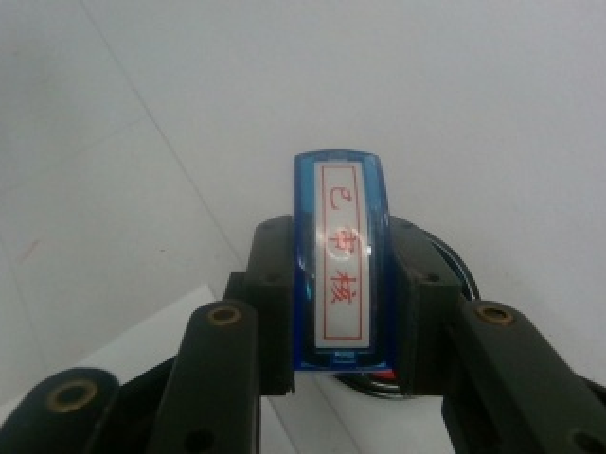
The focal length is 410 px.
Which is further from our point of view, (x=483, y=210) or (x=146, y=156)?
(x=146, y=156)

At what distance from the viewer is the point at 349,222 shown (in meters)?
0.09

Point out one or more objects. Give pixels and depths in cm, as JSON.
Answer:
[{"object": "blue stamp", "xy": [343, 260], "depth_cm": 8.9}]

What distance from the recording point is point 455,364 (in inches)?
2.93

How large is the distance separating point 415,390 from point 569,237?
13.9 centimetres

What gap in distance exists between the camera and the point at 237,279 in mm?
87

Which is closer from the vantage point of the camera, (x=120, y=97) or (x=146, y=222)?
(x=146, y=222)

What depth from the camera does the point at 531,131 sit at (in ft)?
0.66

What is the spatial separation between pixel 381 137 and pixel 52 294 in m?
0.17

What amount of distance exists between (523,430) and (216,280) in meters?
0.14

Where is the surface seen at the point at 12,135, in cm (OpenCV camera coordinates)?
(-15.9, -5.0, 22.0)

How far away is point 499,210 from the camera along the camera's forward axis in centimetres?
18.6

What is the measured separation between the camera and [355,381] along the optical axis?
14.9cm

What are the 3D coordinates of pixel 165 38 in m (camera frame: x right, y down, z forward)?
(-0.082, -0.112, 0.243)

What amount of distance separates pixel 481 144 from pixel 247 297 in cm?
16.6

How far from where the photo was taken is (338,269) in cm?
8.8

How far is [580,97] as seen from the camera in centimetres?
20.9

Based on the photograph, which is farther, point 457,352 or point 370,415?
point 370,415
